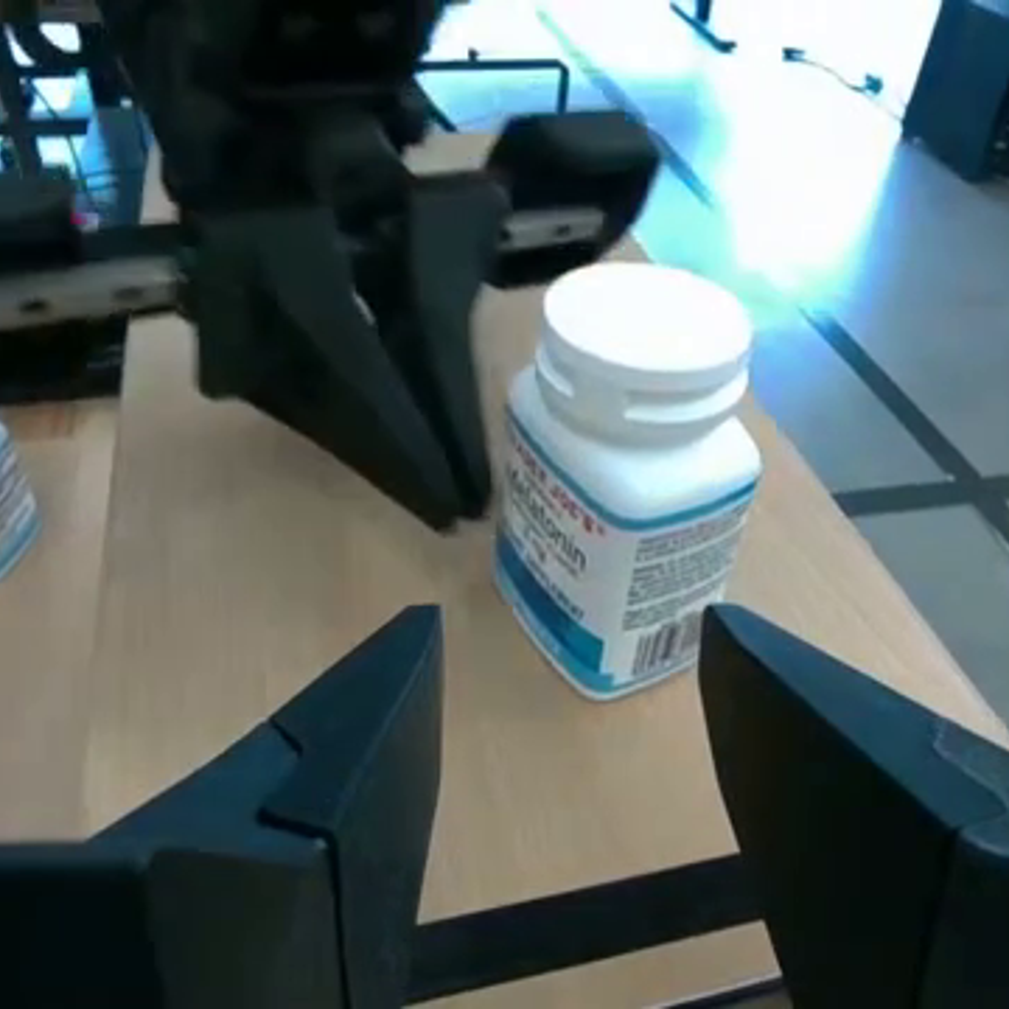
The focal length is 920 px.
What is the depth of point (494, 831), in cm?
17.7
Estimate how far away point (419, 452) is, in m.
0.20
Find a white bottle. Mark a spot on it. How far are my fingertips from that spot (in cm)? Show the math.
Where the fingertips would meet: at (594, 657), depth ≈ 10.9 cm
White bottle: at (634, 461), depth ≈ 16.3 cm
Forward = object depth - fingertip depth = 16.3 - 10.9 = 5.4 cm
Right of the fingertips ≈ 1.2 cm
Down from the fingertips ≈ -2.6 cm
Distance = sqrt(forward^2 + right^2 + down^2) = sqrt(5.4^2 + 1.2^2 + (-2.6)^2) = 6.1 cm
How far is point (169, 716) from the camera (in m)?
0.19
